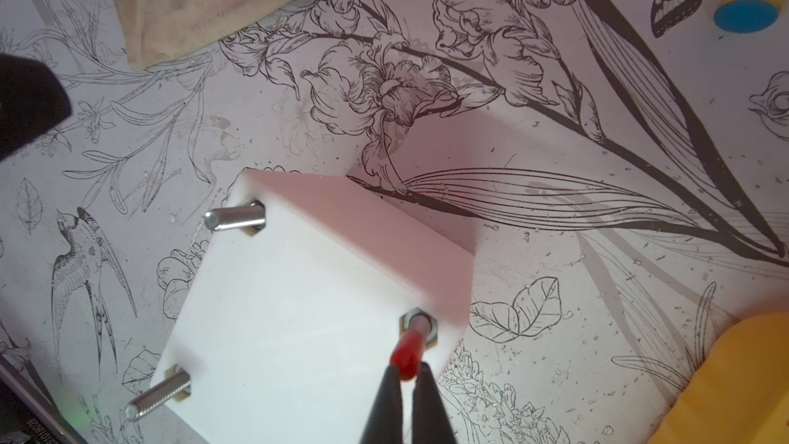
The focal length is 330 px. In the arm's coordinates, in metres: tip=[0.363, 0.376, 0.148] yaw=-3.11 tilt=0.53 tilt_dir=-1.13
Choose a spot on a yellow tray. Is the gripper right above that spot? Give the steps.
Yellow tray: pixel (727, 443)
Going straight down, the gripper lands at: (422, 349)
Gap right in the picture ≈ 0.127 m
Gap up in the picture ≈ -0.050 m
Picture right, in the arm's axes = (cos(yaw), sin(yaw)) = (cos(-3.11), sin(-3.11)) = (-1.000, -0.032)
Picture up, in the arm's axes = (-sin(yaw), cos(yaw)) = (0.032, -1.000)
Move = gap right · picture right + gap up · picture up = 0.127 · (-1.000, -0.032) + (-0.050) · (0.032, -1.000) = (-0.129, 0.046) m
Goal = tip + move = (0.363, 0.376) + (-0.129, 0.046) = (0.234, 0.422) m
Length of the move = √((-0.129)² + 0.046²) = 0.137 m
Lined up (within 0.02 m)? 0.137 ≥ 0.02, so no
